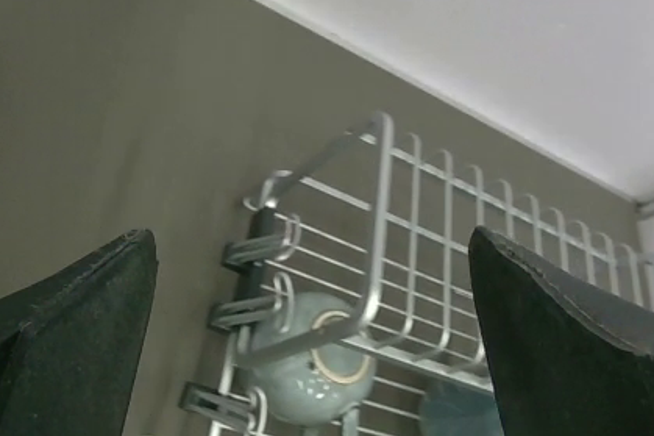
### Does the rack at x=370, y=241 lie closer than 4 in to the tips of the claw?
No

